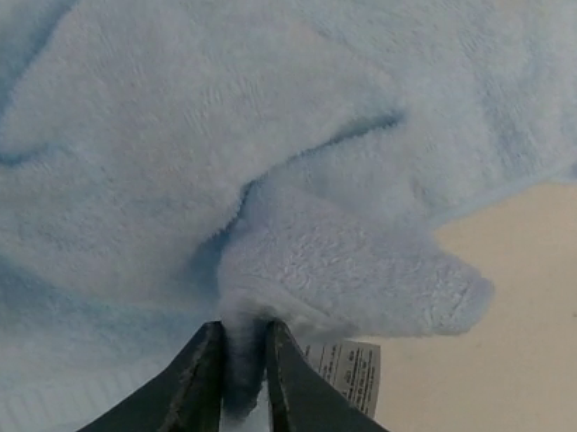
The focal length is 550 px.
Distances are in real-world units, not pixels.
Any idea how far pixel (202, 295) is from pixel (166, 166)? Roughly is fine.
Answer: 2 inches.
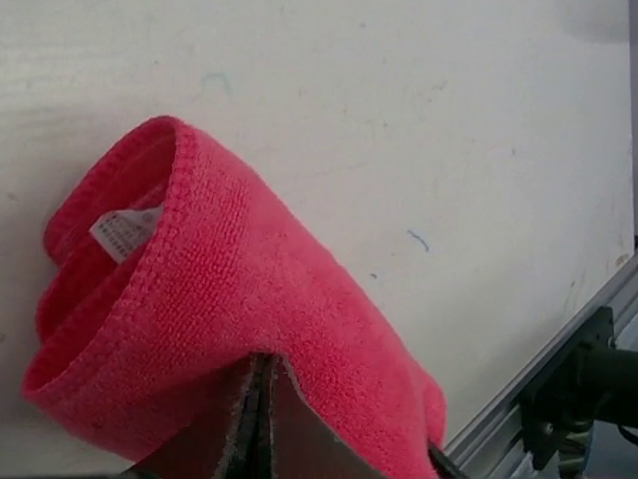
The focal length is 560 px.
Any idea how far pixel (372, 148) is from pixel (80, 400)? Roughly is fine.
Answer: 8 inches.
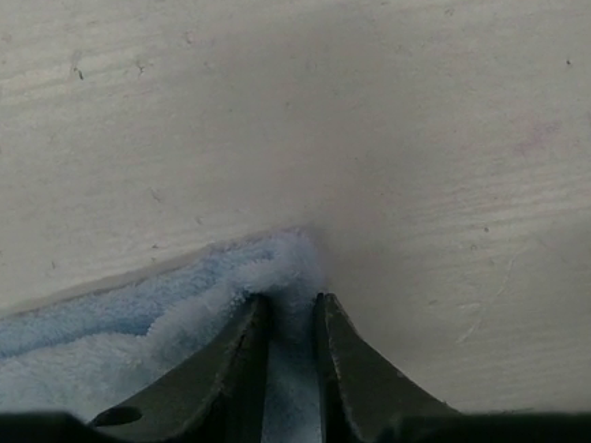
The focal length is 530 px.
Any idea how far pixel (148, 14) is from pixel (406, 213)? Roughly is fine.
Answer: 3 inches.
